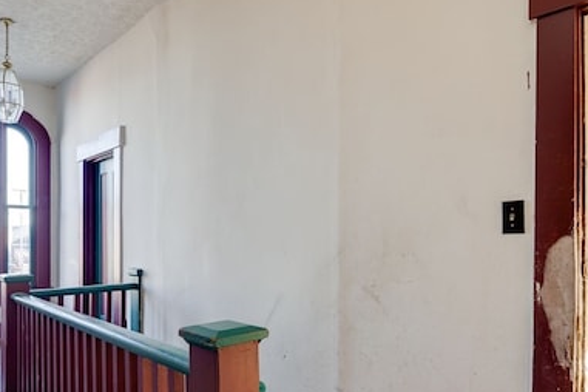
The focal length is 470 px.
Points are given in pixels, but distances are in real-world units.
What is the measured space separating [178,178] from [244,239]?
894mm

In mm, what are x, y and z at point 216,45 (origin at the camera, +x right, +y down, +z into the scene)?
(-497, -951, 3081)

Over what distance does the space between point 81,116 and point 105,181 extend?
83 cm

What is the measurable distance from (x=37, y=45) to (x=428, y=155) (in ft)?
13.0

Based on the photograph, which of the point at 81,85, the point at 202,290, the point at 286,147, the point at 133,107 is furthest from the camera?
the point at 81,85

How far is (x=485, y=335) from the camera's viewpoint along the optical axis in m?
1.68

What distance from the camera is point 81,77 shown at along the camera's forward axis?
16.2 feet

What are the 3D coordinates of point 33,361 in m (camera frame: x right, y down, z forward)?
(-1.51, 0.96, 2.61)

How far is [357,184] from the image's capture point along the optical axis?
2.15 metres

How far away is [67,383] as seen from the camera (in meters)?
2.19

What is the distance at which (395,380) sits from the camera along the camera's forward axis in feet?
6.30

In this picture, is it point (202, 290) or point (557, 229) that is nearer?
point (557, 229)

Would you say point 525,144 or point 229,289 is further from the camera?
point 229,289

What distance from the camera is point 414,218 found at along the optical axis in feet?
6.32

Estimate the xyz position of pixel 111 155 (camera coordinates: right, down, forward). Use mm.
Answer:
(-1698, -369, 4378)

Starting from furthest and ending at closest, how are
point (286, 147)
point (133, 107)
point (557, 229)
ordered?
point (133, 107), point (286, 147), point (557, 229)

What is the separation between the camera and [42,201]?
531 cm

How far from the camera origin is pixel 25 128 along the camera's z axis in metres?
5.31

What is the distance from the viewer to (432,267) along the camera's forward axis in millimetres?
1845

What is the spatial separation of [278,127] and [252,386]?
159 centimetres

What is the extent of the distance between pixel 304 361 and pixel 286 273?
464 millimetres

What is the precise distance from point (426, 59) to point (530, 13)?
393 mm

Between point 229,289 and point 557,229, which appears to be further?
point 229,289
